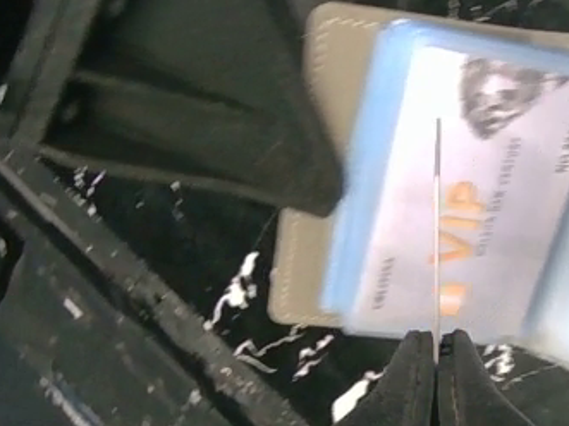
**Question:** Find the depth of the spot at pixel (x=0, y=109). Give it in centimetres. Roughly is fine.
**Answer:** 17

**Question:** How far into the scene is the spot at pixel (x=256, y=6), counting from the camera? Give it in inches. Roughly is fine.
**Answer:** 7

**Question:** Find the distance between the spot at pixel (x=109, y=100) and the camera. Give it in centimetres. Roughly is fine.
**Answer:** 19

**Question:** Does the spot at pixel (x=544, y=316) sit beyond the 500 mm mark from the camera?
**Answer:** No

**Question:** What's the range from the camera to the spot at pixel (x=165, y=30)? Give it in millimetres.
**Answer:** 178

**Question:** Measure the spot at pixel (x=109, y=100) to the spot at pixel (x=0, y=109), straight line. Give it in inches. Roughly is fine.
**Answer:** 1

